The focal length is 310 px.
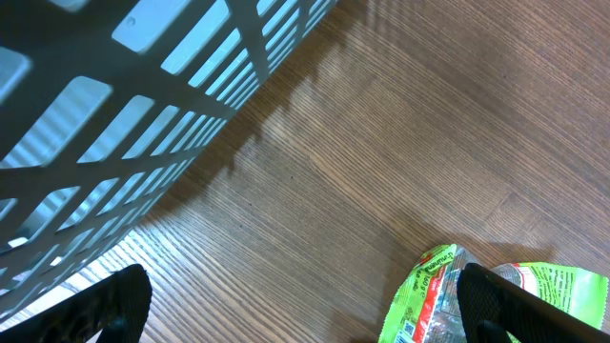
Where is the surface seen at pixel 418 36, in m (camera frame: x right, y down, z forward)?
(0.103, -0.123, 0.279)

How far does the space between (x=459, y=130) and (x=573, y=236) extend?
147mm

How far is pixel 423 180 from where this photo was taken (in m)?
0.284

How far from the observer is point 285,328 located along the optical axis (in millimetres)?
289

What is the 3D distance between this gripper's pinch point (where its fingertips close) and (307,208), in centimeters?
19.0

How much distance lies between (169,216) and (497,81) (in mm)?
326

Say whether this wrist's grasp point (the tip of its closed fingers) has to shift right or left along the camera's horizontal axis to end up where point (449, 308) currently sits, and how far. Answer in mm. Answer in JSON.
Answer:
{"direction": "right", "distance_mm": 119}

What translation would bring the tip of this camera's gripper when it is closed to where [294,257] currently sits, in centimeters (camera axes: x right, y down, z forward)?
(-0.9, 4.5, 19.1)

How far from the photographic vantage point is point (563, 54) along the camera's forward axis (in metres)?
0.280

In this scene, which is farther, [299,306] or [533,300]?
[299,306]

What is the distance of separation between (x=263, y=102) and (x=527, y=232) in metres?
0.273

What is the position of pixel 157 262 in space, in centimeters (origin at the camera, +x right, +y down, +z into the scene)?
(-13.9, 8.4, 28.8)

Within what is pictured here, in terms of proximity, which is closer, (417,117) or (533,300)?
(533,300)

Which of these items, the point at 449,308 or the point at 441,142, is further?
the point at 441,142

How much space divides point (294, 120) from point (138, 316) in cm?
21.6

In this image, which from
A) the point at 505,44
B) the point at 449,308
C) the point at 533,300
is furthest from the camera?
the point at 505,44

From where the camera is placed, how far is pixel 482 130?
11.11 inches

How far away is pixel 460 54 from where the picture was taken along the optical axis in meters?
0.280

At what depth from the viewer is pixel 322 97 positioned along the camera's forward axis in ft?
0.924

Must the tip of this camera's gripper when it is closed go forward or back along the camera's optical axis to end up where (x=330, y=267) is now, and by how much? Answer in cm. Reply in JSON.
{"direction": "forward", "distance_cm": 19.2}

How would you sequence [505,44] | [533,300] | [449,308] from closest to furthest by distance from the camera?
1. [533,300]
2. [449,308]
3. [505,44]

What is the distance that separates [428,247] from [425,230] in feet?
0.053

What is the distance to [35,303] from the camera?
0.288m

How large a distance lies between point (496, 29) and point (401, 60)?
0.091 metres

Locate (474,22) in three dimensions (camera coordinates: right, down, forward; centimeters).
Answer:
(15.3, -13.7, 27.9)

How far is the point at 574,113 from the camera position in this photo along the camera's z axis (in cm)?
28.1

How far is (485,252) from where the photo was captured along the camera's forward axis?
286 millimetres
